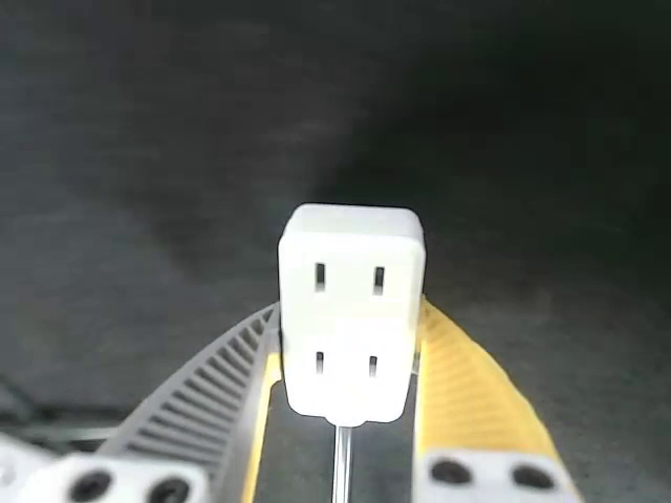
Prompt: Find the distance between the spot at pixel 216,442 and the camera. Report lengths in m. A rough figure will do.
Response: 0.08 m

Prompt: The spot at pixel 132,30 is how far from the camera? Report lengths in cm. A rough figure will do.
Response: 14 cm

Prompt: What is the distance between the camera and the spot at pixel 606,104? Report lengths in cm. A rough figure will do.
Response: 11 cm

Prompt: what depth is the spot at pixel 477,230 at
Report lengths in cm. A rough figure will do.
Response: 13 cm

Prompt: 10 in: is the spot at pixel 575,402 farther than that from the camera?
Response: no

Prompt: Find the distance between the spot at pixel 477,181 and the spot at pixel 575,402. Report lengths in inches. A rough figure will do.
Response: 3 in

